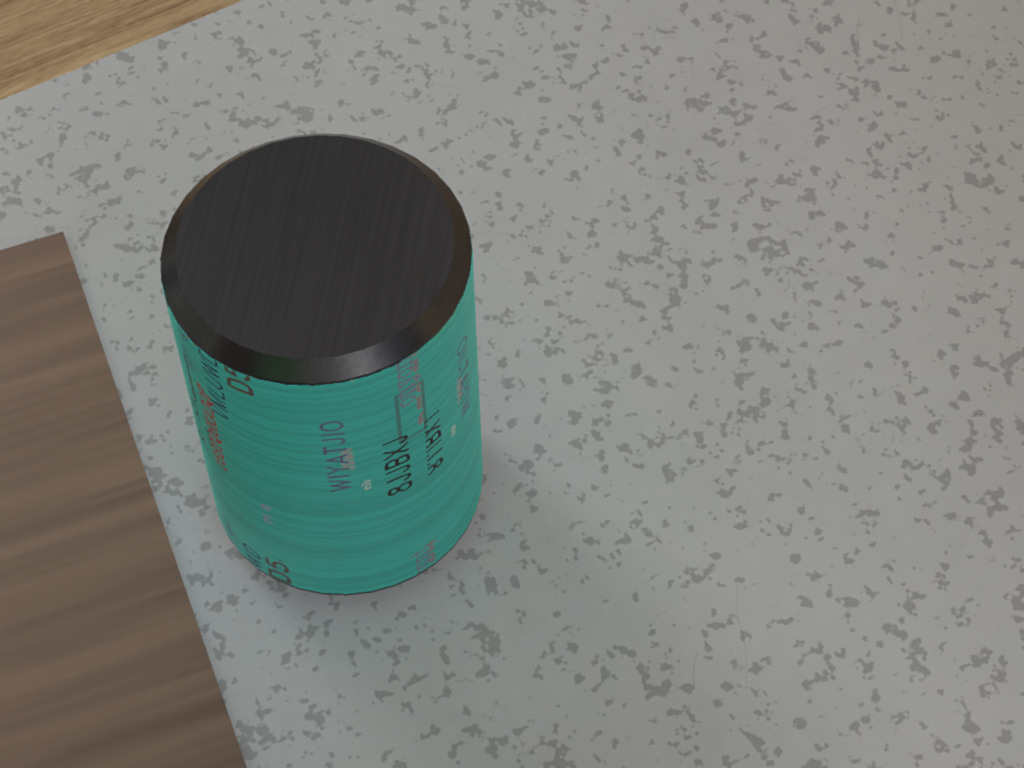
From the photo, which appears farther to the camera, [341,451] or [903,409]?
[903,409]

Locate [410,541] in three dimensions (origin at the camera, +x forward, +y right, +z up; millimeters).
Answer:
(578, -26, -41)

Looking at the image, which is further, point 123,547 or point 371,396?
point 123,547

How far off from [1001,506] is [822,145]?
134mm

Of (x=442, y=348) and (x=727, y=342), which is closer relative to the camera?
(x=442, y=348)

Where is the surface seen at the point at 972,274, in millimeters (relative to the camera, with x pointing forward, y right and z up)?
(653, 135, 32)

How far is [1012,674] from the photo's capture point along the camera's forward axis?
581 millimetres

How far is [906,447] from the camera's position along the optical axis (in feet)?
2.034

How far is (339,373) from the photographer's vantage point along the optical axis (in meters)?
0.507

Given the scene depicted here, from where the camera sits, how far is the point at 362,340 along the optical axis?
1.668 ft

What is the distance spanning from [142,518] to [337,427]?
0.107 meters

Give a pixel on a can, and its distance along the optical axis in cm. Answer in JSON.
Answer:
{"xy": [330, 358], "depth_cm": 50.6}

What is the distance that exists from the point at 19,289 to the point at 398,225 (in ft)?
0.563

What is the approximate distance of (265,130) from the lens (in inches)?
27.03

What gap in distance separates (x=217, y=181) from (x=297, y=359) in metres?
0.056

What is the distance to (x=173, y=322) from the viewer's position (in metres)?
0.523

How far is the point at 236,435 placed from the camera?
1.762ft

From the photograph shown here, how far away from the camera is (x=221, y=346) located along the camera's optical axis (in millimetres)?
510
